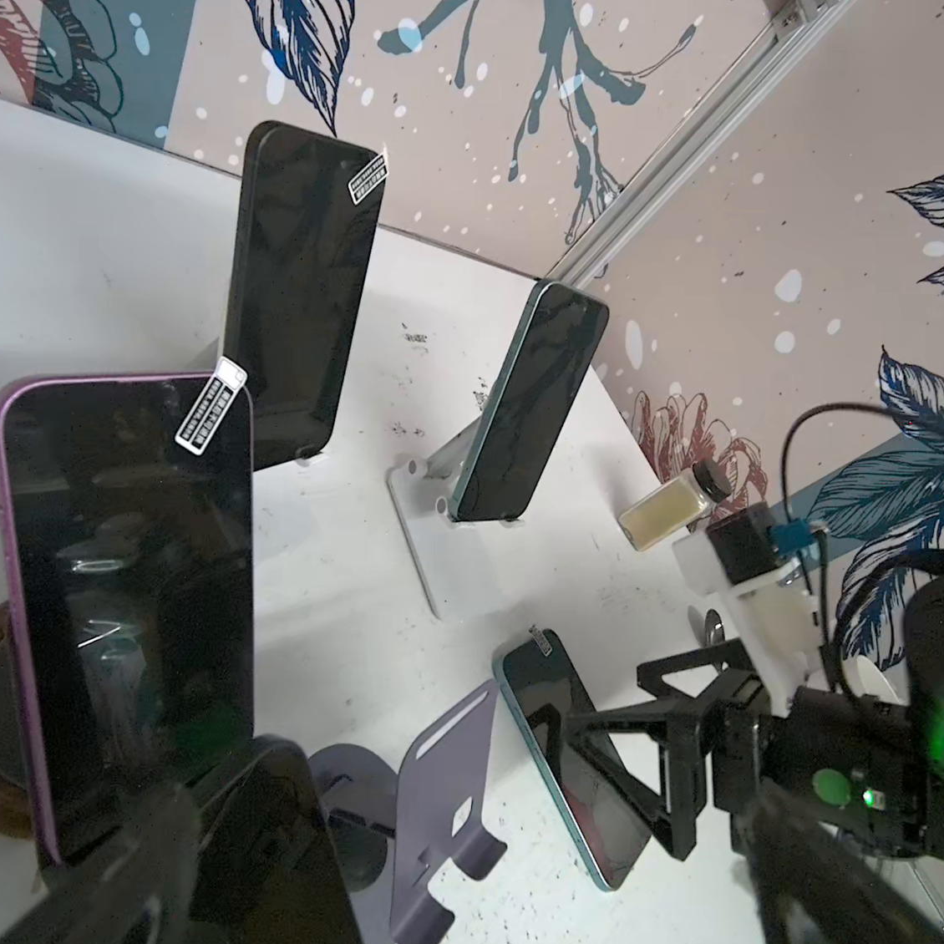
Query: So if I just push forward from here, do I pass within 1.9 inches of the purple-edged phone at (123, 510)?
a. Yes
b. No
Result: b. No
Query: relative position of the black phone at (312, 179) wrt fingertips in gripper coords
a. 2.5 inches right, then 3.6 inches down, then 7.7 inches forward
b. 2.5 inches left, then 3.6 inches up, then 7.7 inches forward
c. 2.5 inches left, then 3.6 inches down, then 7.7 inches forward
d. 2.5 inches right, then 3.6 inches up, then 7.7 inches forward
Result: b. 2.5 inches left, then 3.6 inches up, then 7.7 inches forward
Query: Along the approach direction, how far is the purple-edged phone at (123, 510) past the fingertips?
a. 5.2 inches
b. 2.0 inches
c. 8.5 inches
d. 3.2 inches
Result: d. 3.2 inches
